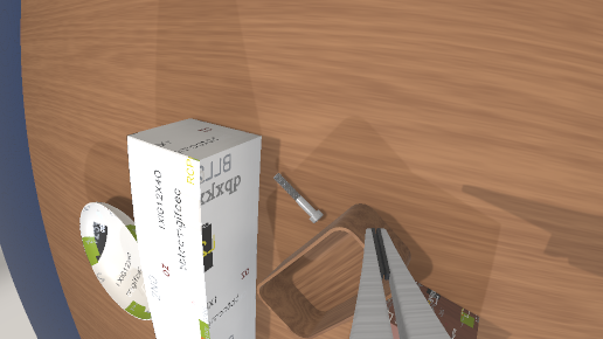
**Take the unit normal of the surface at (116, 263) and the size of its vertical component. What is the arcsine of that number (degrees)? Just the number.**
57

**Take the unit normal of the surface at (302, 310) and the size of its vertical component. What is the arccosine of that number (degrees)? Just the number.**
90

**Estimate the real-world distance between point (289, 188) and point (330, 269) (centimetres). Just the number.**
6.9

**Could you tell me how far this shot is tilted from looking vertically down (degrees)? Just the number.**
33

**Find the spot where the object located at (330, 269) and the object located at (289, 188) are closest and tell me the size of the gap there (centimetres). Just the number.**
0.8

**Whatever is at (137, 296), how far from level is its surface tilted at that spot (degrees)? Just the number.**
39

